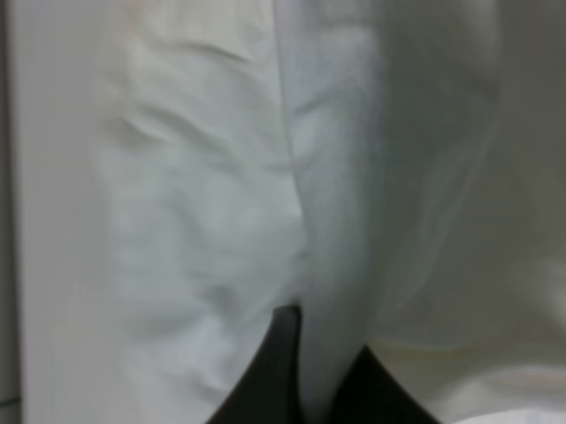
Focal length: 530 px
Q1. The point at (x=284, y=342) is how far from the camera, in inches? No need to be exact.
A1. About 4 in.

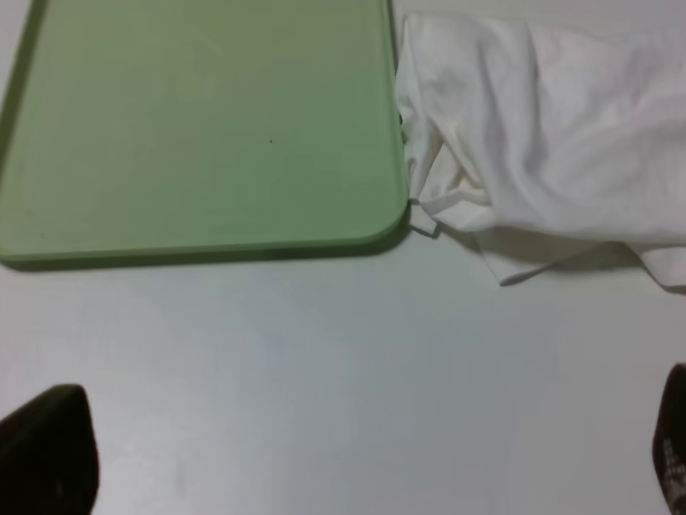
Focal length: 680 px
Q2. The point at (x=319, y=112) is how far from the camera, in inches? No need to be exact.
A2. About 16 in.

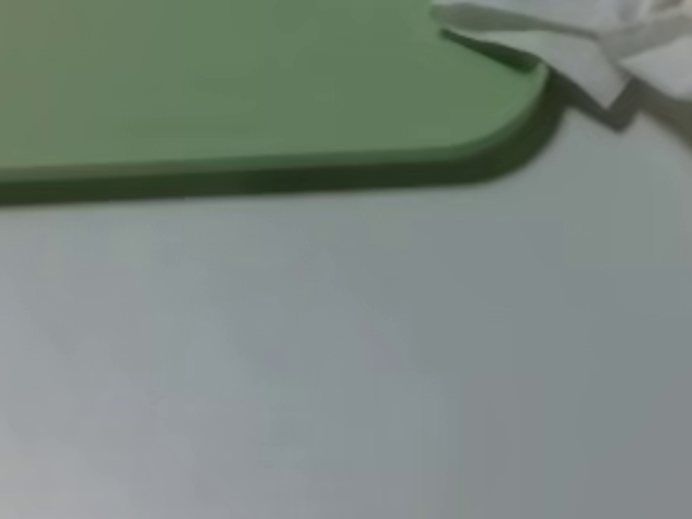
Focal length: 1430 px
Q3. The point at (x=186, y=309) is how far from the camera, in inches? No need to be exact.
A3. About 14 in.

